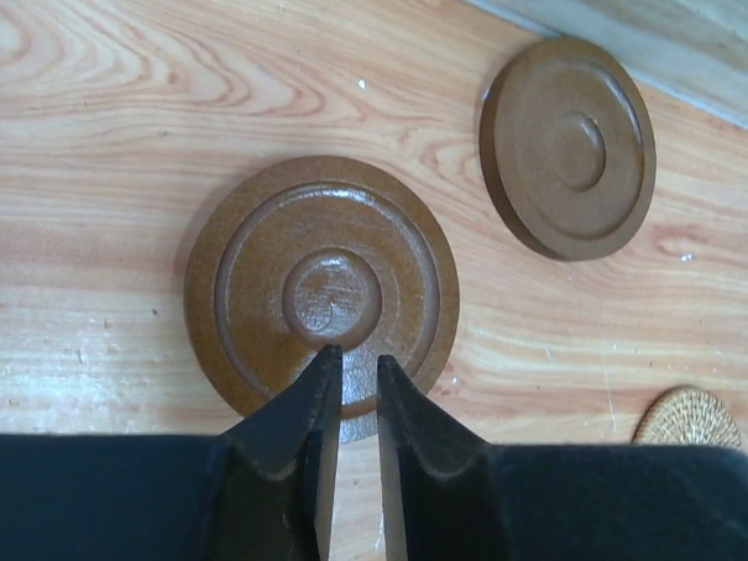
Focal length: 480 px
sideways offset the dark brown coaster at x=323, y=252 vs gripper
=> 0.6 inches left.
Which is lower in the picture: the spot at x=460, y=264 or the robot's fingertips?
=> The robot's fingertips.
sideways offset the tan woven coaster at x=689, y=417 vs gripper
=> 7.6 inches right.
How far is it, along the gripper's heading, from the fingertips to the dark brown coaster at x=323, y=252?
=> 1.9 inches.
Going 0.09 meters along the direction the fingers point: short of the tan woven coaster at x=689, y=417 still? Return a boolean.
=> False
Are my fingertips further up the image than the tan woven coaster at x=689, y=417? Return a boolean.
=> True.
